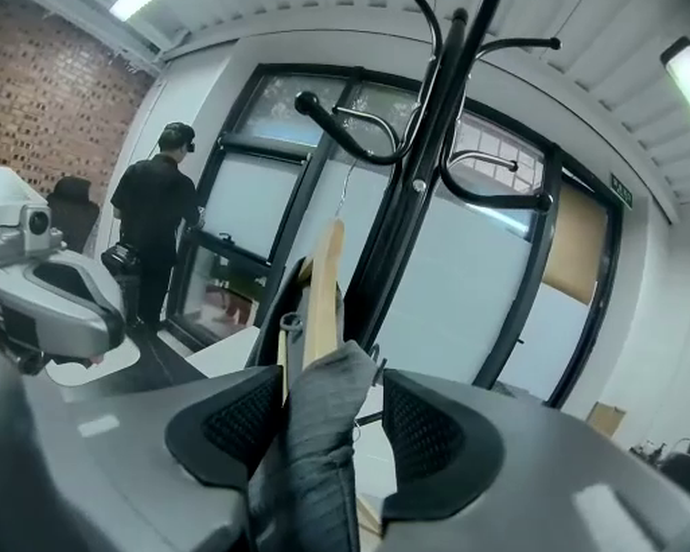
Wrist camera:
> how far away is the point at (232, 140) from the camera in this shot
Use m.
1.328 m.
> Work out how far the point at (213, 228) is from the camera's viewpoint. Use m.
1.456 m.
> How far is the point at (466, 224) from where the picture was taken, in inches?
47.8 in.
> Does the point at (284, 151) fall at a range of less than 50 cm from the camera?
No.
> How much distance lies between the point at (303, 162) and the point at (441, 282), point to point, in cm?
123.9 cm.
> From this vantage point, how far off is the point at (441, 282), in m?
1.260 m.
